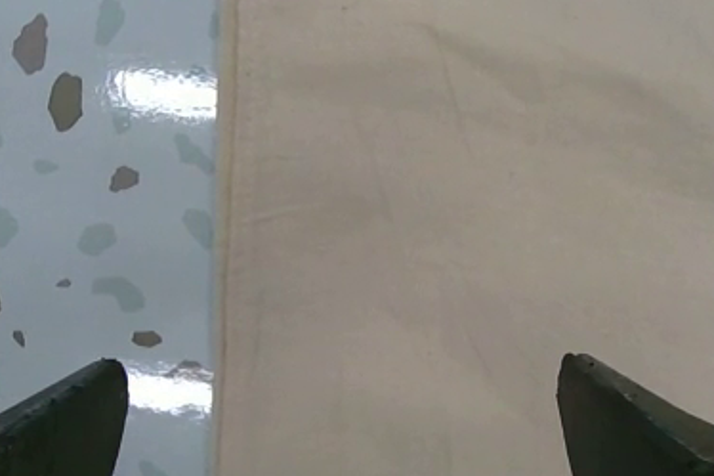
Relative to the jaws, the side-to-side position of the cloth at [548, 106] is 6.9 centimeters right.
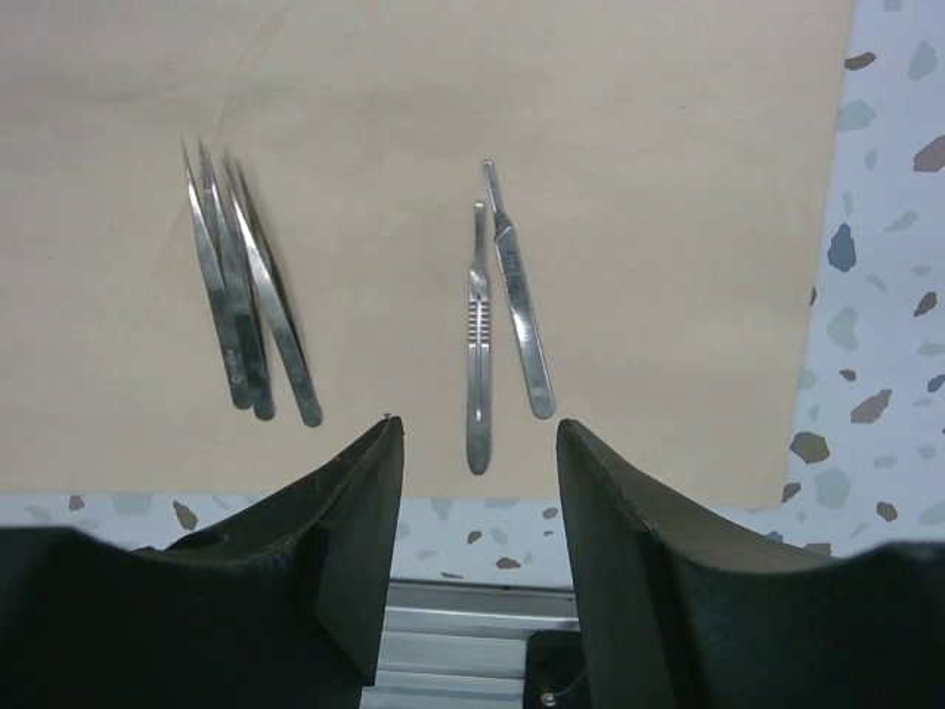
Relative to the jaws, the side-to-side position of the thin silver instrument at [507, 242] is 1.2 centimeters right.
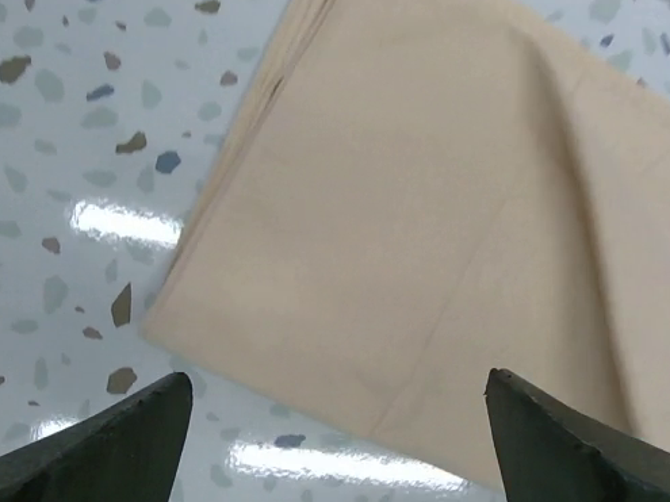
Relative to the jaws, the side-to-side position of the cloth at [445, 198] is 6.2 centimeters right.
